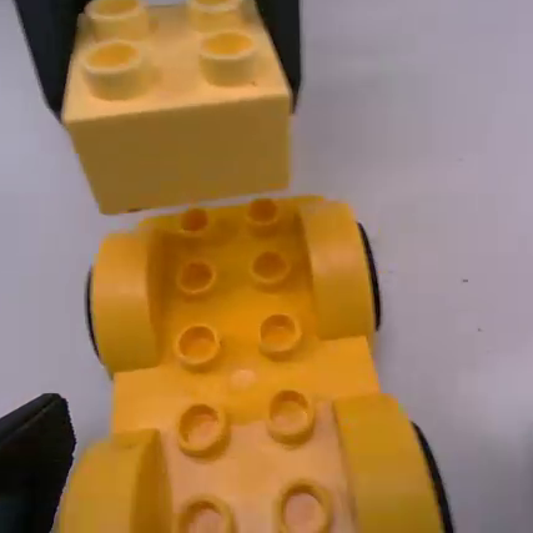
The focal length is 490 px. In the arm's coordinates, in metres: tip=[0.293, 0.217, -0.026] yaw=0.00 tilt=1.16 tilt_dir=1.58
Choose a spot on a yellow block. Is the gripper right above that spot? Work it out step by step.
Yellow block: pixel (179, 152)
Spot straight below the gripper: (303, 418)
Error right in the picture: about -0.017 m
Error up in the picture: about 0.023 m
Picture right, in the arm's axes = (cos(yaw), sin(yaw)) = (cos(0.00), sin(0.00)) = (1.000, 0.000)
Picture up, in the arm's axes = (-sin(yaw), cos(yaw)) = (0.000, 1.000)
Move = error right * picture right + error up * picture up = -0.017 * (1.000, 0.000) + 0.023 * (0.000, 1.000) = (-0.017, 0.023) m
New position = tip + move = (0.293, 0.217) + (-0.017, 0.023) = (0.276, 0.240) m
Distance to move = sqrt((-0.017)^2 + 0.023^2) = 0.029 m
Lined up (within 0.02 m)? 0.029 >= 0.02, so no
